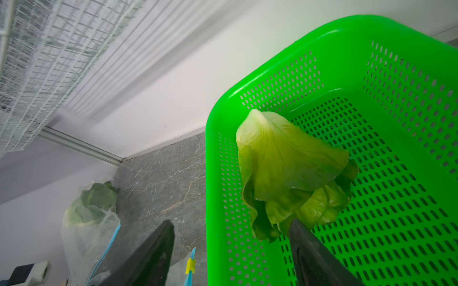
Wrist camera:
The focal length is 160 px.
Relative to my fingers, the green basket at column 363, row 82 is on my right.
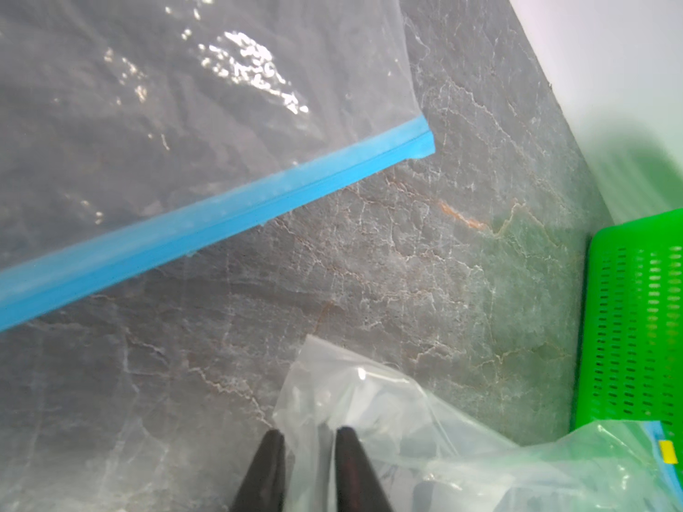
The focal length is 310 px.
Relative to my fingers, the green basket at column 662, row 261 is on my right.
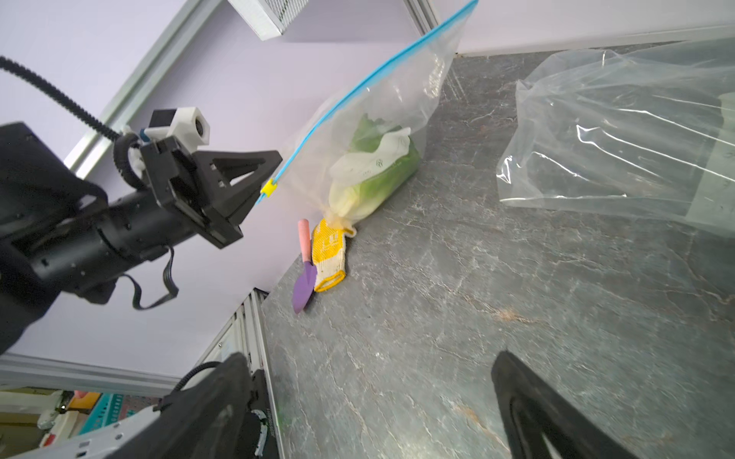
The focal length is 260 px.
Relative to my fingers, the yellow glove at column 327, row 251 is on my left.
